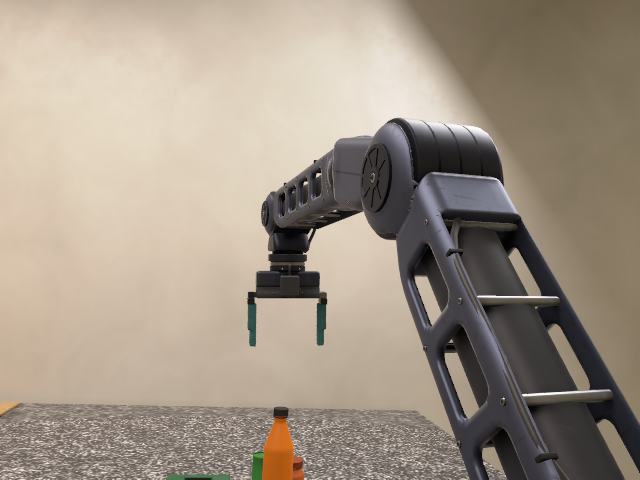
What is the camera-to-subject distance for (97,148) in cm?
209.9

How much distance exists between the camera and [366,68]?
89.67 inches

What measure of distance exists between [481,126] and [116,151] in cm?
143.5

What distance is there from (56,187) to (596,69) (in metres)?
2.23

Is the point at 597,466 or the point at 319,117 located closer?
the point at 597,466

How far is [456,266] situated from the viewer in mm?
429

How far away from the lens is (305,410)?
2.07m

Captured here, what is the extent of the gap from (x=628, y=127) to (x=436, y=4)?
3.197 ft

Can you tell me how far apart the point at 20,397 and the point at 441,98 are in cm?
193.5

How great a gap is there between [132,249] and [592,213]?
1.85 m

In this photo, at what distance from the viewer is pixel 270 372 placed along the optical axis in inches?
84.47

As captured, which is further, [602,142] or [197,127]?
[602,142]

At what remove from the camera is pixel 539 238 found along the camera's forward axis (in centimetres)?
234.7

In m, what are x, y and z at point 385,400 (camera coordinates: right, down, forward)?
(0.253, 0.619, 2.206)

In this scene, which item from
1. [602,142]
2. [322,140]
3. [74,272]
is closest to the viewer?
[74,272]

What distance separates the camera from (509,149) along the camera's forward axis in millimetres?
2351

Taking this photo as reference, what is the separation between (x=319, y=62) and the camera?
7.380 ft

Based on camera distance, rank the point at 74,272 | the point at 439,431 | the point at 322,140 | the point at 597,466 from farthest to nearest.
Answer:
1. the point at 322,140
2. the point at 74,272
3. the point at 439,431
4. the point at 597,466

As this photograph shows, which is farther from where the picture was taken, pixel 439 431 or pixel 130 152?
pixel 130 152

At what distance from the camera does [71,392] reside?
203.4cm

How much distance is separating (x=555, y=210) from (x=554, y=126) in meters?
0.35

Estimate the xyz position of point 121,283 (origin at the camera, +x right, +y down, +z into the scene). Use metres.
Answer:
(-0.723, 0.158, 2.083)

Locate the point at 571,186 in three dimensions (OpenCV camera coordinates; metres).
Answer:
(1.048, -0.223, 2.383)
